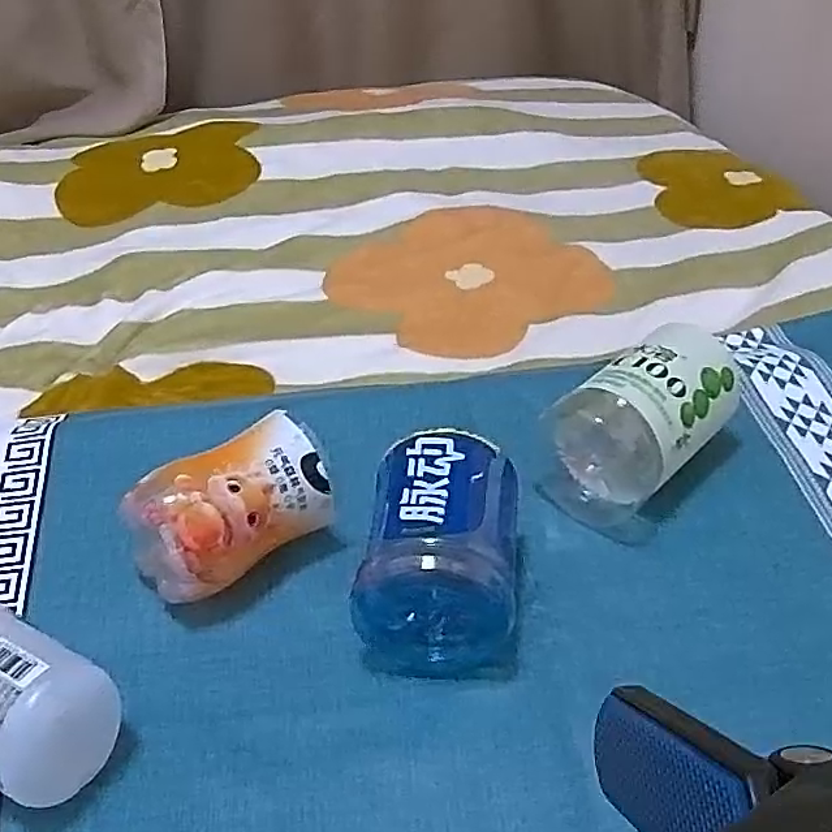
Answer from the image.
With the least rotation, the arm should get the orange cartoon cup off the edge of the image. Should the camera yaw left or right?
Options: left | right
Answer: right
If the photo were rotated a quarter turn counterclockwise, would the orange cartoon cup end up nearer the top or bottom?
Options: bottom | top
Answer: bottom
